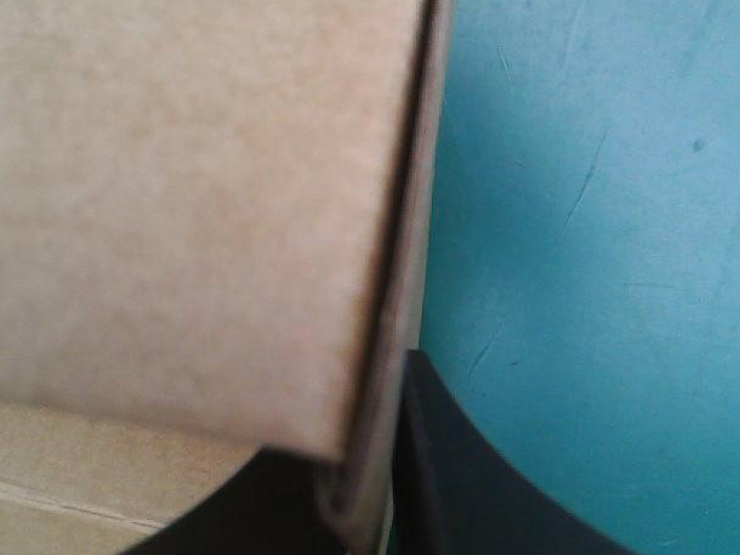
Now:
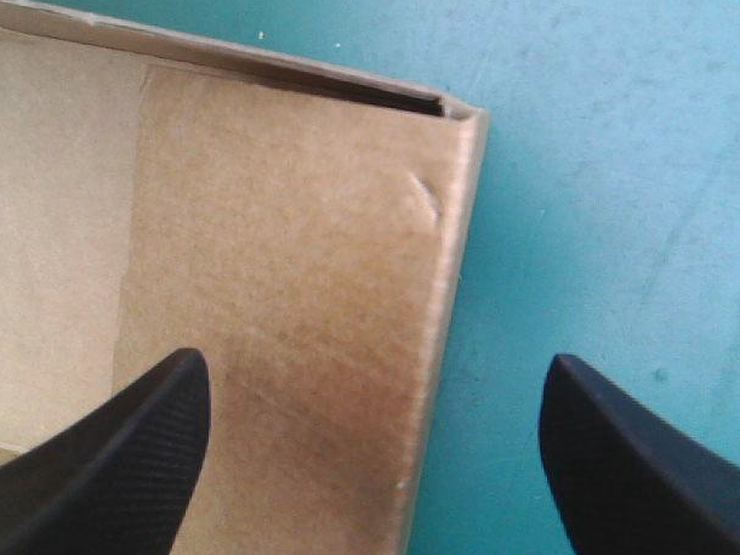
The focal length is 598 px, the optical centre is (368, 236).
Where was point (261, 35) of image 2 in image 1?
out of view
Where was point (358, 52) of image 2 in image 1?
out of view
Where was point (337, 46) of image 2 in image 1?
out of view
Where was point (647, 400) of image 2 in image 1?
[687, 172]
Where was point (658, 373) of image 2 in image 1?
[697, 143]
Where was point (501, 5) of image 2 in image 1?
out of view
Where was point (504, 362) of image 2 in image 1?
[546, 144]
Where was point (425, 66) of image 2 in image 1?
out of view
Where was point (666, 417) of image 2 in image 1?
[706, 188]
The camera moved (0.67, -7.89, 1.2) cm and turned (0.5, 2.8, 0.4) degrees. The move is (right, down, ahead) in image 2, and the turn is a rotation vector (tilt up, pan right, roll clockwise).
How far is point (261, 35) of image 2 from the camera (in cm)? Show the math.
Match in image 1: out of view, so can't triangulate
Depth ≈ 21.5 cm
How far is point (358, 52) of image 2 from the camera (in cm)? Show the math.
Match in image 1: out of view, so can't triangulate
Depth ≈ 20.9 cm
